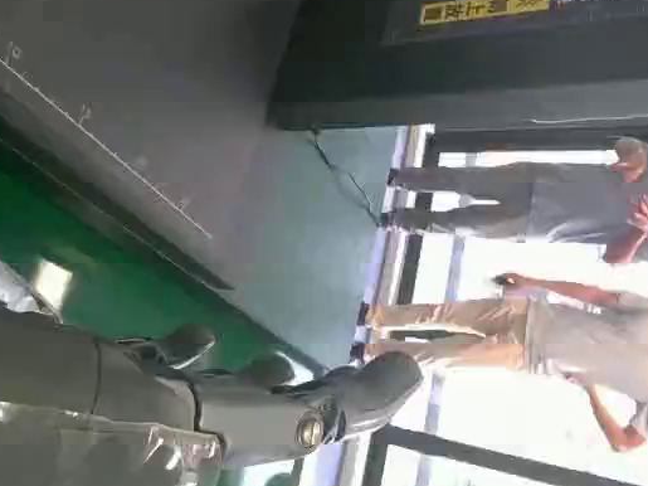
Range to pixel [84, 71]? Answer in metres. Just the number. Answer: 0.288
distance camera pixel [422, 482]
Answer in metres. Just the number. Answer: 2.897
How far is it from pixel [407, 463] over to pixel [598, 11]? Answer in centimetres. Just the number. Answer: 286.3
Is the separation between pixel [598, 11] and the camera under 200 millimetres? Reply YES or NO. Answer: NO.
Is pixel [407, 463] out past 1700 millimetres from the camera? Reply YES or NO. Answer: YES.
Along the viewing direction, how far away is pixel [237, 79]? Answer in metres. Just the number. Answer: 0.424
